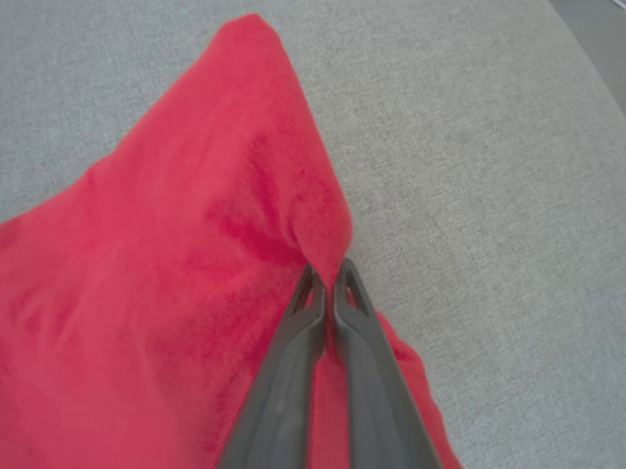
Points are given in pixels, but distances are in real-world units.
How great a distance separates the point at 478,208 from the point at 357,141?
0.080 meters

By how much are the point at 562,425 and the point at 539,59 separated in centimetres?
23.0

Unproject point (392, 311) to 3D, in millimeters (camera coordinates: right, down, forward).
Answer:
(41, 40, 165)

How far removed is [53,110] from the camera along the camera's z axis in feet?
0.623

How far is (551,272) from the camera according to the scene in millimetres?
170

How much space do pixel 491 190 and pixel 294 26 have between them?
159 mm

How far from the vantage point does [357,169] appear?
0.588 feet

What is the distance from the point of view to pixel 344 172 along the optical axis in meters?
0.178

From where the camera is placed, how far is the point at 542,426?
0.155 m

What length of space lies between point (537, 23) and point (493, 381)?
25.1cm

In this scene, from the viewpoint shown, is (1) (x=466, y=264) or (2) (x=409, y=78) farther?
(2) (x=409, y=78)

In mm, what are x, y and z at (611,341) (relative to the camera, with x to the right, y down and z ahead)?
(167, 60, 161)

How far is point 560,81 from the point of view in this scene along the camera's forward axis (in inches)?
7.89

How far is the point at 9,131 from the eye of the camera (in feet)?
0.615

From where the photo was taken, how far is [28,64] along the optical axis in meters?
0.201

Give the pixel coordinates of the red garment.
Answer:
(153, 261)

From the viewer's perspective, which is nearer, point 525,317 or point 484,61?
point 525,317
